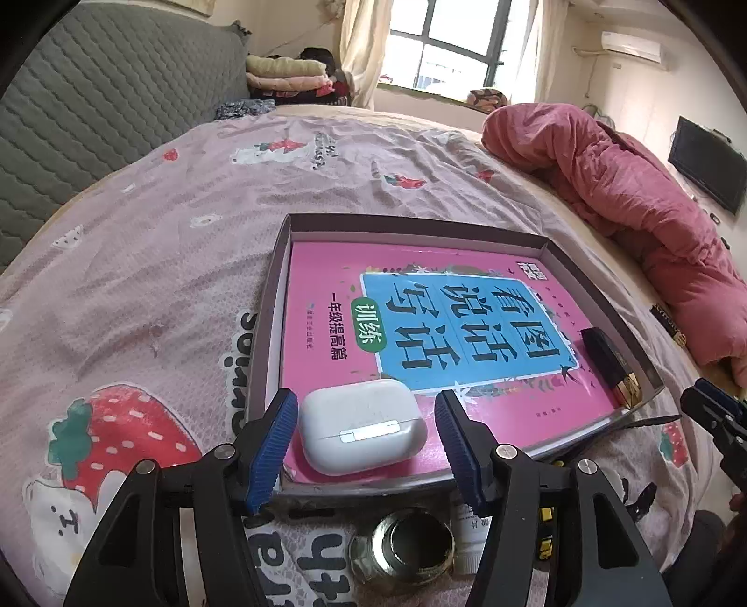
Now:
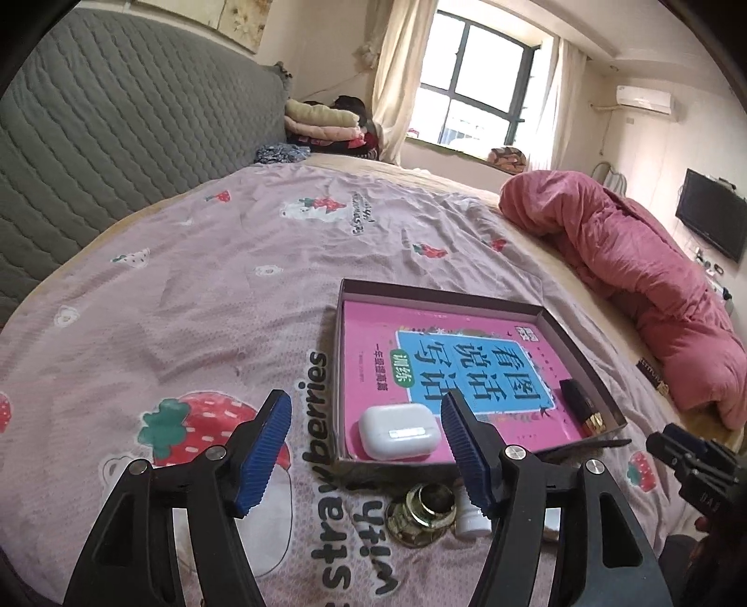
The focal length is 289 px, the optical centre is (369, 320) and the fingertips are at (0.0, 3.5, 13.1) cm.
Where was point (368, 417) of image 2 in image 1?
[310, 409]
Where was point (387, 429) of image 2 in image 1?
[339, 429]
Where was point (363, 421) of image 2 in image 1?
[303, 416]
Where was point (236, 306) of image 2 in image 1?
[156, 266]
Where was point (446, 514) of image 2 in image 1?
[437, 565]
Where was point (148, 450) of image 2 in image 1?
[56, 471]
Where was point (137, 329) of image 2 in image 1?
[50, 318]
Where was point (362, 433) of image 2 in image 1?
[302, 435]
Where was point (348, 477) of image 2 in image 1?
[288, 504]
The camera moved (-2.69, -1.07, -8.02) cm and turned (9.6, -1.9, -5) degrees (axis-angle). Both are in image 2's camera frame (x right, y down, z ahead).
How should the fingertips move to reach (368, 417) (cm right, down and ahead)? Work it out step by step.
In image 1: (310, 409)
Lens distortion: small
Corrected for the turn = (310, 409) rotated by (-9.6, 1.9, 5) degrees = (306, 459)
Shift in x = 306 − 368 = -62 px
Pixels from centre = 306 − 369 = -63 px
Depth = (focal length × move right − pixels from centre × move ahead) ÷ shift = (289 × (-2.69) − (-63) × (-8.02)) ÷ (-62) = (-777.41 − 505.26) ÷ (-62) = -1282.67 ÷ (-62) = 20.7 cm
Right of the camera ≈ 0.0 cm
Down from the camera ≈ 7.2 cm
Offset = (right, down, depth) − fingertips = (0.0, 7.2, 20.7) − (0.0, 3.5, 13.1) = (0.0, 3.7, 7.6) cm
Between the fingers? no
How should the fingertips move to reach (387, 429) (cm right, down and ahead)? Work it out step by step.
In image 1: (339, 429)
Lens distortion: small
Corrected for the turn = (339, 429) rotated by (-9.6, 1.9, 5) degrees = (334, 485)
Shift in y = 485 − 429 = 56 px
Pixels from centre = 485 − 320 = 165 px
Depth = (focal length × move down − pixels from centre × move ahead) ÷ shift = (289 × (-1.07) − 165 × (-8.02)) ÷ 56 = (-309.23 − (-1323.3)) ÷ 56 = 1014.07 ÷ 56 = 18.1 cm
Right of the camera ≈ 1.2 cm
Down from the camera ≈ 7.1 cm
Offset = (right, down, depth) − fingertips = (1.2, 7.1, 18.1) − (0.0, 3.5, 13.1) = (1.2, 3.6, 5.0) cm
Between the fingers? no
